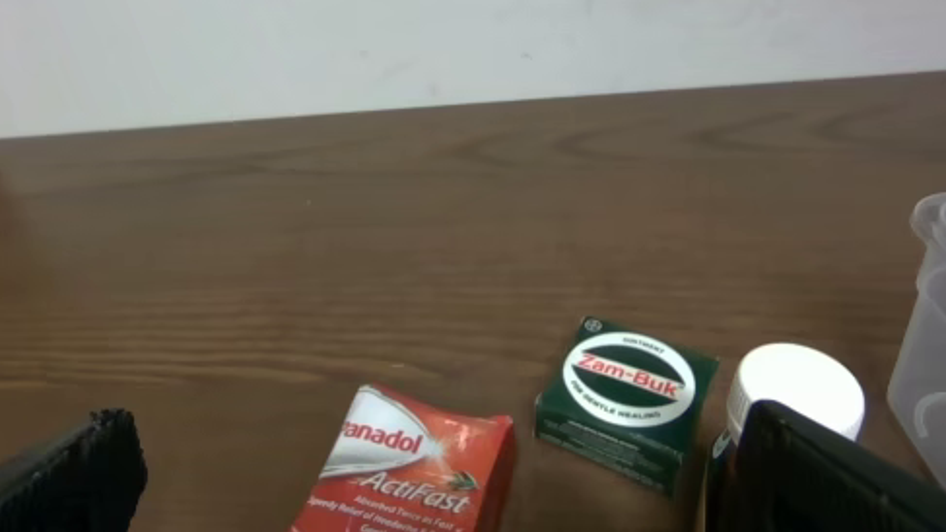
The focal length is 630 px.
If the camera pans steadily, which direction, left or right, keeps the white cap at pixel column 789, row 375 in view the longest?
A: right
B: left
A: right
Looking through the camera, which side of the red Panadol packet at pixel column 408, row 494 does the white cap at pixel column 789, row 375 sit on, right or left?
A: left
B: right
B: right
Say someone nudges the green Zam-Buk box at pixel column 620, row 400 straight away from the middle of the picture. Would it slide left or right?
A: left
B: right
B: right
